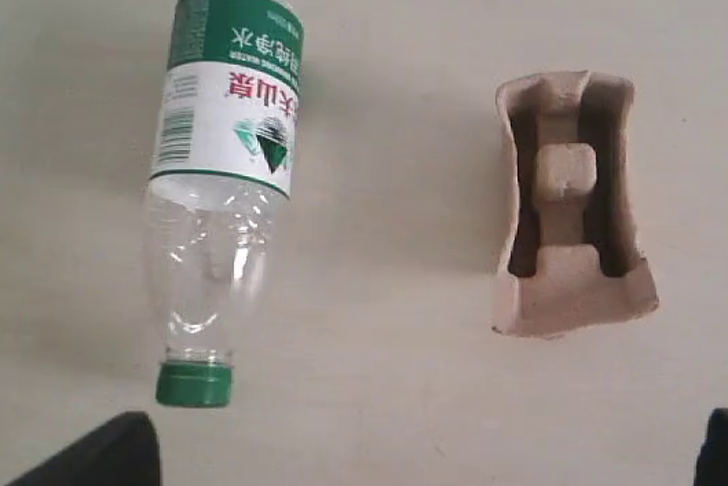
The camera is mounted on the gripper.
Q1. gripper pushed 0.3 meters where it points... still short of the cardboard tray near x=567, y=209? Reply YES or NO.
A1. NO

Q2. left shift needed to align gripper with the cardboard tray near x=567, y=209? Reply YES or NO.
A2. NO

